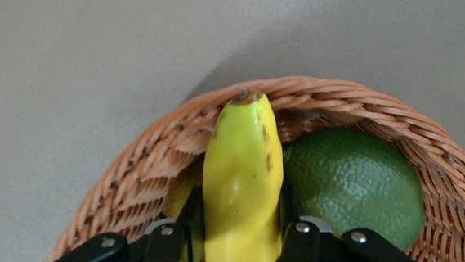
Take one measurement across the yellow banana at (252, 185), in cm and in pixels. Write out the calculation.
True span: about 3.6 cm
Opposite edges: (203, 185), (281, 185)
Span in the image = 281 - 203 = 78 px
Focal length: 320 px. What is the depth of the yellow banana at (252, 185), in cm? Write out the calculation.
Depth = focal length * true span / span in the image = 320 * 3.6 / 78 = 14.8 cm
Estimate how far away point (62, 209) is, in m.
0.233
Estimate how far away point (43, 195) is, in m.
0.231
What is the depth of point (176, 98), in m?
0.225
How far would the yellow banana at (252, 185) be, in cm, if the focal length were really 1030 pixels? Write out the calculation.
Depth = focal length * true span / span in the image = 1030 * 3.6 / 78 = 47.5 cm
